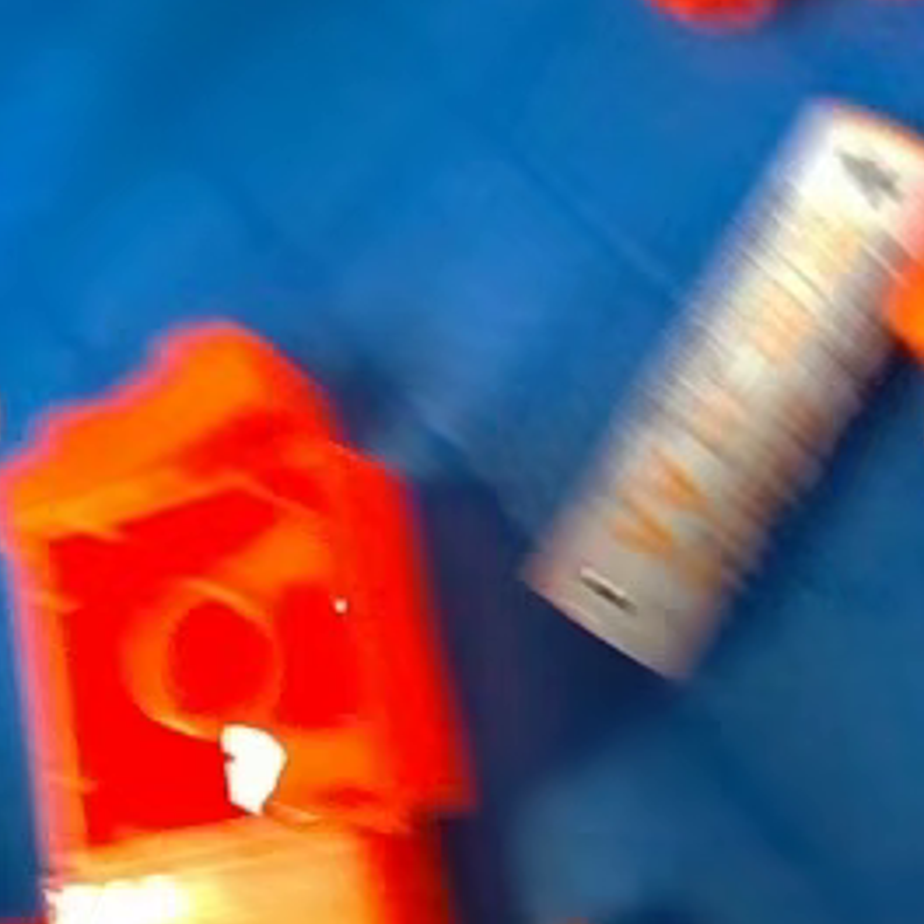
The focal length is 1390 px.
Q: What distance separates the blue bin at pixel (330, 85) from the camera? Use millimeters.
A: 145 millimeters.
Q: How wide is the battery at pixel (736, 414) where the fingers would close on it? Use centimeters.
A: 1.5 centimeters.
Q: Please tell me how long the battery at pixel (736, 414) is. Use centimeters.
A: 4.6 centimeters.
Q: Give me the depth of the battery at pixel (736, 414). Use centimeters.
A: 10.8 centimeters.
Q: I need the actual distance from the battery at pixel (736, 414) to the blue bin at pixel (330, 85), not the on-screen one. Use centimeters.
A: 5.8 centimeters.
